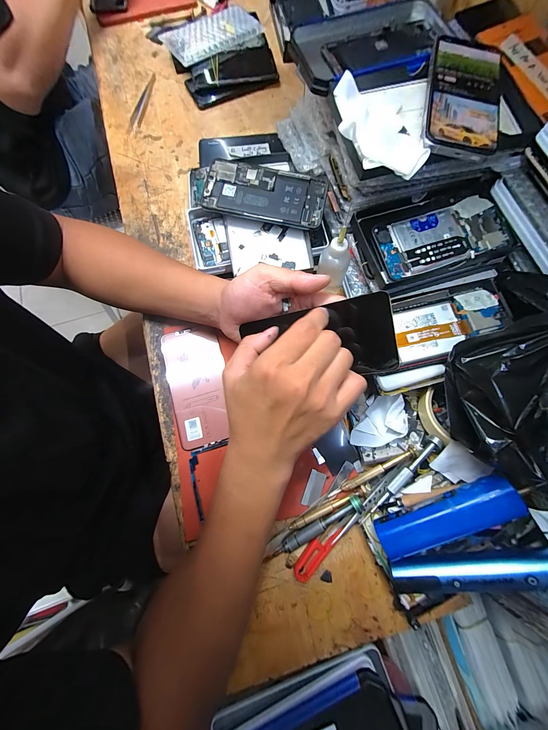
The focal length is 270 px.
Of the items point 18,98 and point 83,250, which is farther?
point 18,98

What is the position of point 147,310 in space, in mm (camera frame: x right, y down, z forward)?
(-159, -69, 335)

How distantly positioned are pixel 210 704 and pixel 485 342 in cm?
42.3

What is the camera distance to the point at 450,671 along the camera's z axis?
1.064 ft

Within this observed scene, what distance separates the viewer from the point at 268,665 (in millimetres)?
264

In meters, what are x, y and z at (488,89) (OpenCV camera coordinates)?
(0.213, -0.274, 0.263)

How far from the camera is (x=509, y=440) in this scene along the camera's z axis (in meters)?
0.218

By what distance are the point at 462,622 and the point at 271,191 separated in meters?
0.609

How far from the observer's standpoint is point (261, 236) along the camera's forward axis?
1.158 feet

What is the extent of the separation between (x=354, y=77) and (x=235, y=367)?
32.8 cm

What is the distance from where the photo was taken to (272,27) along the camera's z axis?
505mm

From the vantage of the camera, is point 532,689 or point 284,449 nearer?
point 284,449

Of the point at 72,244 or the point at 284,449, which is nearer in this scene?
the point at 284,449

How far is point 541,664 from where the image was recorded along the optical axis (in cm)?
31.3

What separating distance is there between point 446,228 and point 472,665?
542 millimetres

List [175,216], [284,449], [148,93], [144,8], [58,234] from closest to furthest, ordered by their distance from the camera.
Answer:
[284,449]
[58,234]
[175,216]
[148,93]
[144,8]

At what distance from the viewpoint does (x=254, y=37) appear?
473mm

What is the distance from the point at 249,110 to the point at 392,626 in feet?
2.475

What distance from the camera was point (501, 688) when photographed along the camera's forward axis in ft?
1.062

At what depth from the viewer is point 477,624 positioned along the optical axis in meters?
0.341

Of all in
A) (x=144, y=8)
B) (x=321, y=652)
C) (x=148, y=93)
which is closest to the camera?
(x=321, y=652)

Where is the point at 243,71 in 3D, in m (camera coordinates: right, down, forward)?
(-0.054, -0.517, 0.467)

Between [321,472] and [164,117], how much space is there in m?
0.618
